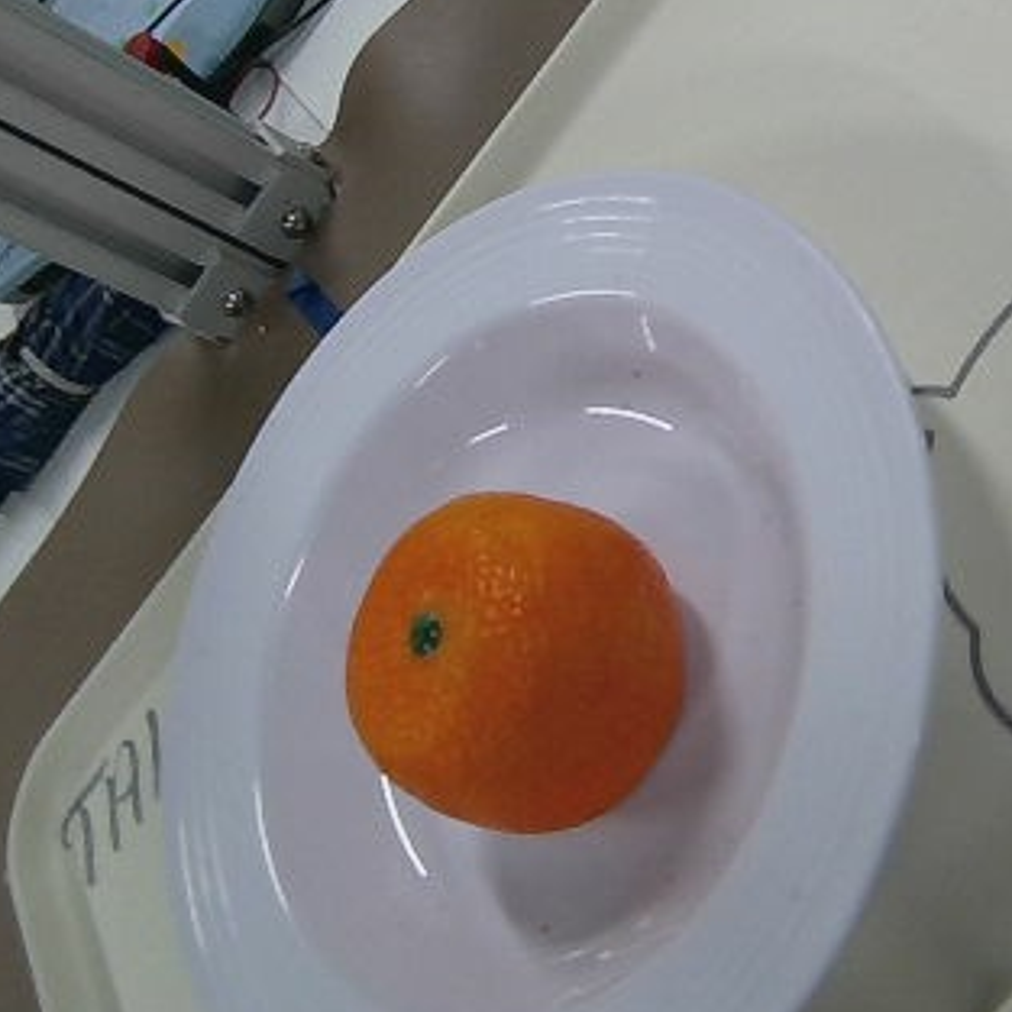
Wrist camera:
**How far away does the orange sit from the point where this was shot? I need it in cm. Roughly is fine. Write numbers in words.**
Twenty-seven centimetres

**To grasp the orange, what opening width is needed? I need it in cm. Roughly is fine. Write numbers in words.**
Seven centimetres

